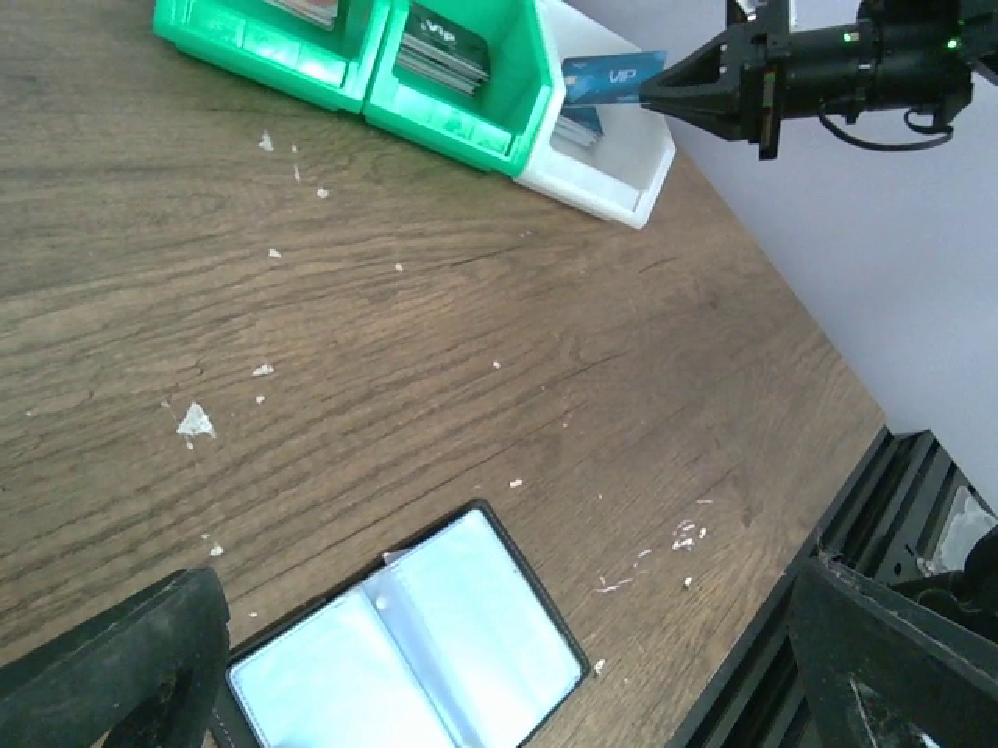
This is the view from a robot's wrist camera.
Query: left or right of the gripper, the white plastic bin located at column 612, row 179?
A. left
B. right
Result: B
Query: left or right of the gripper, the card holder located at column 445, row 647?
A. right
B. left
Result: B
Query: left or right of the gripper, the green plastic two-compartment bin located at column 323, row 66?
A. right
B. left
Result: B
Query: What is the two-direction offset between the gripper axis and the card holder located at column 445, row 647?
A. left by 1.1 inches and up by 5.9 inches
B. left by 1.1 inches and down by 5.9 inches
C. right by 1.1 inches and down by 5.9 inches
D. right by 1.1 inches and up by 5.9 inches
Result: B
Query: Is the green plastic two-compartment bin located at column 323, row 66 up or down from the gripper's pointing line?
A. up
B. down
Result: A
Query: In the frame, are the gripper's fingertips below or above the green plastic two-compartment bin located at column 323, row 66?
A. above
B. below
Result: B
